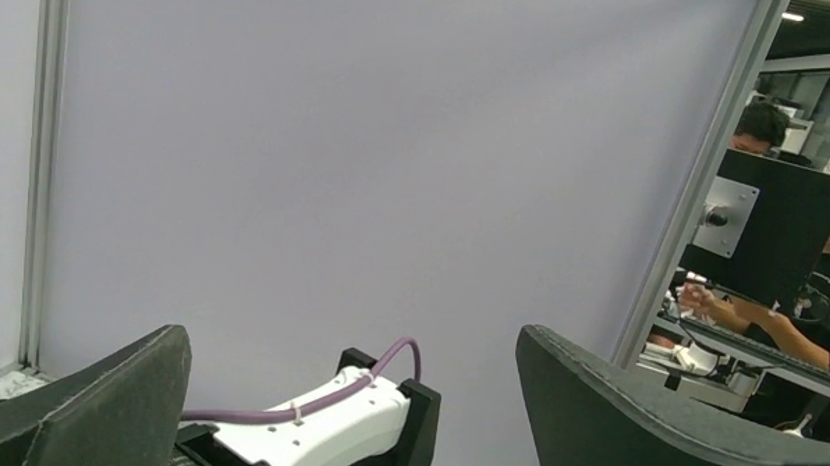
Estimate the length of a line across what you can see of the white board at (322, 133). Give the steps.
Actual size ≈ 98.7 cm
Opposite edges: (68, 52), (658, 242)
Size in the image = √((658 − 68)² + (242 − 52)²) = 620 px
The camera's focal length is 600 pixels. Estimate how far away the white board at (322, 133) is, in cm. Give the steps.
Depth = focal length × actual size / size in the image = 600 × 98.7 / 620 = 95.5 cm
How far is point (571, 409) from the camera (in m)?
0.11
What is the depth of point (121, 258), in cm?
107.8
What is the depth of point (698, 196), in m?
0.83
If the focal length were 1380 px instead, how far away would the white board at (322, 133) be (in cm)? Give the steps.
Depth = focal length × actual size / size in the image = 1380 × 98.7 / 620 = 219.7 cm
